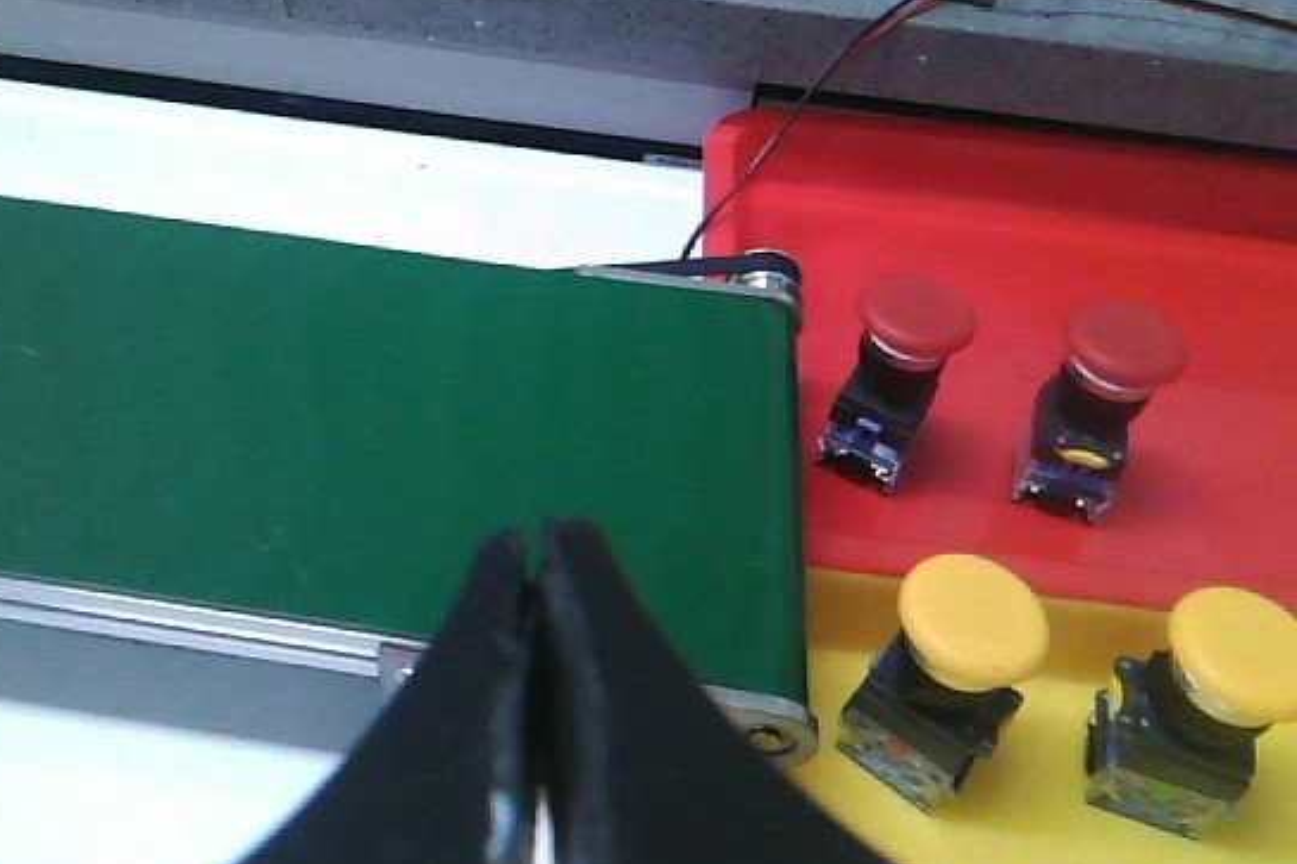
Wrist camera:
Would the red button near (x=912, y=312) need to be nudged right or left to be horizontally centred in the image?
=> Left.
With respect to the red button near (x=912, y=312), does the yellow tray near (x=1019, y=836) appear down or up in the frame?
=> Down.
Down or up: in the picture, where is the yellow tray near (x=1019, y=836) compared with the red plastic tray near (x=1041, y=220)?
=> Down.
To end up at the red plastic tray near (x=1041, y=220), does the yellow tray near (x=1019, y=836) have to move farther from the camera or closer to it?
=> Farther.
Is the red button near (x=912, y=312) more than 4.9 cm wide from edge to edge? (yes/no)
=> No.
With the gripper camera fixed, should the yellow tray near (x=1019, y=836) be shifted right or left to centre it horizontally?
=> Left.
